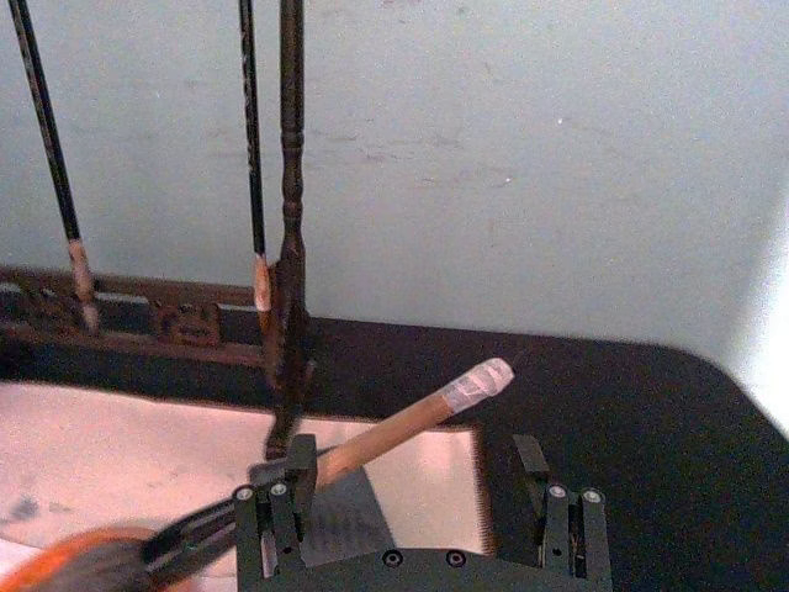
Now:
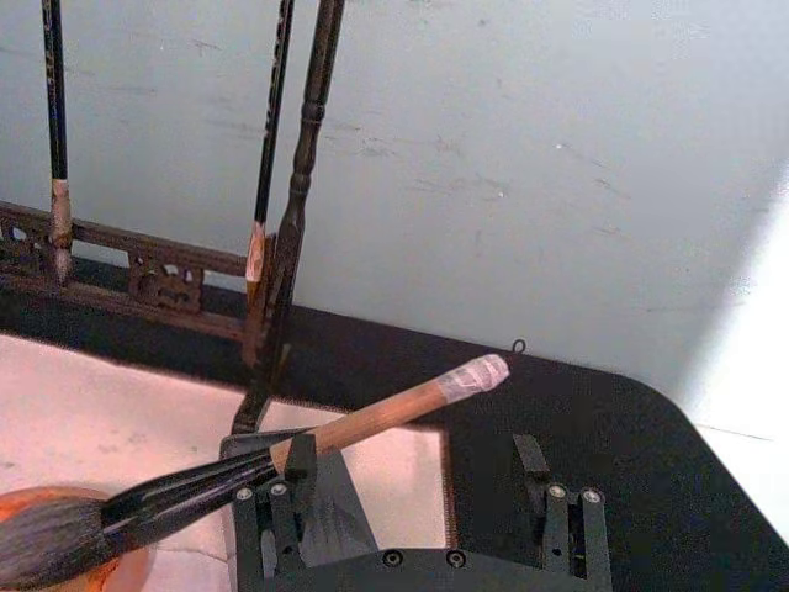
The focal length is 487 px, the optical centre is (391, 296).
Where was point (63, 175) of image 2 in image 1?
[77, 236]
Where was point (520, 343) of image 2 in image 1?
[551, 326]
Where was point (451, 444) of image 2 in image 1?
[485, 441]
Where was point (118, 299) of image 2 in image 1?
[146, 342]
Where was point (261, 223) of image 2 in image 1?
[262, 255]
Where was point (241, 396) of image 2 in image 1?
[271, 419]
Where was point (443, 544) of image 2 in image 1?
[479, 546]
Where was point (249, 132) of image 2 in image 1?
hidden
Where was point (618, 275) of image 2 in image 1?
[644, 244]
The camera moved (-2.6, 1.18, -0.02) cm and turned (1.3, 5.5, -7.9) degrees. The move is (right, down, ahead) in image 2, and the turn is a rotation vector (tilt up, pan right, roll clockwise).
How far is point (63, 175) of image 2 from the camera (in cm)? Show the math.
Same point in image 1: (77, 236)
Lens distortion: small
Corrected for the turn = (77, 236) rotated by (-1.3, -5.5, 7.9) degrees = (19, 195)
Disparity in x = 19 - 63 = -44 px
Pixels from centre = 19 - 391 = -372 px
Depth = (focal length × move right - pixels from centre × move ahead) / disparity = (487 × (-2.6) - (-372) × (-0.02)) / (-44) = (-1266.2 - 7.44) / (-44) = -1273.64 / (-44) = 28.9 cm
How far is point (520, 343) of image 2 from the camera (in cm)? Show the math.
Same point in image 1: (551, 326)
Lens distortion: small
Corrected for the turn = (551, 326) rotated by (-1.3, -5.5, 7.9) degrees = (495, 354)
Disparity in x = 495 - 520 = -25 px
Pixels from centre = 495 - 391 = 104 px
Depth = (focal length × move right - pixels from centre × move ahead) / disparity = (487 × (-2.6) - 104 × (-0.02)) / (-25) = (-1266.2 - (-2.08)) / (-25) = -1264.12 / (-25) = 50.6 cm
